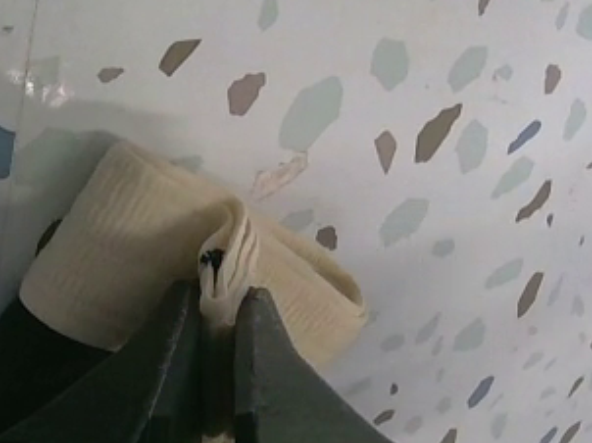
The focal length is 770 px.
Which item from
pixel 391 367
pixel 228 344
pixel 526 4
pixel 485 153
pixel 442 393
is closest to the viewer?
pixel 228 344

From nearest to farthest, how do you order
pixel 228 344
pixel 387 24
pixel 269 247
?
pixel 228 344 < pixel 269 247 < pixel 387 24

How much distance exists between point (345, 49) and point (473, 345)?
0.154 m

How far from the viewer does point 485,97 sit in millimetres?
225

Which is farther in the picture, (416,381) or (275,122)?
(416,381)

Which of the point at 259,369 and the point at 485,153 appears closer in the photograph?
the point at 259,369

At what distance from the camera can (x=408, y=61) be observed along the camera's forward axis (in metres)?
0.196

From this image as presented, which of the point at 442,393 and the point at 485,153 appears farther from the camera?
the point at 442,393

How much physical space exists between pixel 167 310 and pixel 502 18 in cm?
13.8

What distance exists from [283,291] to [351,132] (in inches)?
1.93

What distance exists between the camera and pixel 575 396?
39.3 centimetres

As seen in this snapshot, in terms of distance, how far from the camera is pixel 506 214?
265 millimetres

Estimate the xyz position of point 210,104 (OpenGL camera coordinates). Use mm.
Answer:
(-18, 25, -162)

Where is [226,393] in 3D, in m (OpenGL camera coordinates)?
(-0.012, -0.029, -0.132)

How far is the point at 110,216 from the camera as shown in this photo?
145 millimetres

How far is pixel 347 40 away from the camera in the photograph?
0.179 meters

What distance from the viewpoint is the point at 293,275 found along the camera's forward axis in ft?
0.557

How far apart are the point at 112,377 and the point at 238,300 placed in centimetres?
4.3

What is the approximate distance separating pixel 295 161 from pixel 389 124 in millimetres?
32

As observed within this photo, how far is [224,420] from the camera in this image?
0.132 m

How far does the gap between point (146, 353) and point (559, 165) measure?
207mm

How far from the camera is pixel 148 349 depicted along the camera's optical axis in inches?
4.20

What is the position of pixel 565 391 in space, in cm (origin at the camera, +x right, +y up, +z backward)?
(13.1, -8.2, -38.2)
